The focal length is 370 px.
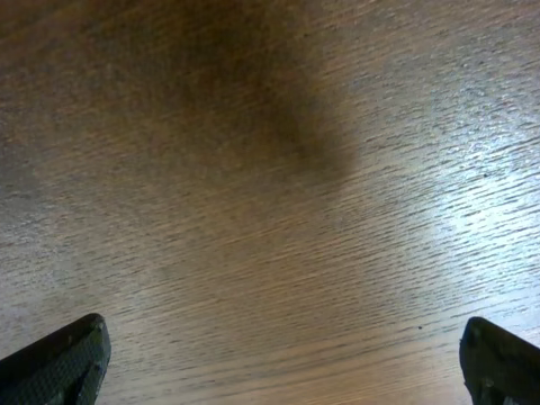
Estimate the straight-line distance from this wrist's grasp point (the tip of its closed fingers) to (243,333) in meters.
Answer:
0.067

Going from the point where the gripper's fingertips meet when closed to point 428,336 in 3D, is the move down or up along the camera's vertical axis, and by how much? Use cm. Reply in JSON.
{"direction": "down", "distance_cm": 2.6}

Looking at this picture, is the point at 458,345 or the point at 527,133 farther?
the point at 458,345

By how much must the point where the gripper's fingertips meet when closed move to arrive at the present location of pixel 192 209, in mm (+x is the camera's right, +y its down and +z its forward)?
(-29, -32, 27)

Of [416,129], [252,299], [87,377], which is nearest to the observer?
[87,377]

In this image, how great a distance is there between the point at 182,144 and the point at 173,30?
31 millimetres

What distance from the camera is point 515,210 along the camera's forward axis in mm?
124

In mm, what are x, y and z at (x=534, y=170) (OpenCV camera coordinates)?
(87, -11, 115)

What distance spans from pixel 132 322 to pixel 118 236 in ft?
0.147

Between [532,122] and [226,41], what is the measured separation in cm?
9.3

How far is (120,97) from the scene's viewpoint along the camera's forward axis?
0.101 meters

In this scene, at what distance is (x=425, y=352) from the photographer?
0.167 meters

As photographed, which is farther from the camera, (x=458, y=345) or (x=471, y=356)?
(x=458, y=345)

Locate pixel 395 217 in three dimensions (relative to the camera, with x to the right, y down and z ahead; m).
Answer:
(0.043, 0.005, 0.125)

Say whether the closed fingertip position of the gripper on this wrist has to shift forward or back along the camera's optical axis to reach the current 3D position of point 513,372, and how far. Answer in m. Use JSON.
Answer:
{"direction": "back", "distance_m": 0.022}

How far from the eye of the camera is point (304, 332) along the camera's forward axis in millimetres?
157

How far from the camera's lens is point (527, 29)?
0.303 feet

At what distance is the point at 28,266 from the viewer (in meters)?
0.135

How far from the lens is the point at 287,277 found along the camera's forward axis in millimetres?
139

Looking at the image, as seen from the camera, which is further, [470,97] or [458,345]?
[458,345]

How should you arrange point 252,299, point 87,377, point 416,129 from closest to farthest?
point 87,377, point 416,129, point 252,299

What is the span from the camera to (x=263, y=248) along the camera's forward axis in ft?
0.430

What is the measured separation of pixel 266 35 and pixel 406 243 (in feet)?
0.282

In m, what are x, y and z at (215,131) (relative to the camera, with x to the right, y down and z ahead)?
(-0.016, -0.021, 0.107)

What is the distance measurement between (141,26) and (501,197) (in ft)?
0.401

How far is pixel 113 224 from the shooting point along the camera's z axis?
12.5 cm

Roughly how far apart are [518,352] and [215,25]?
101 mm
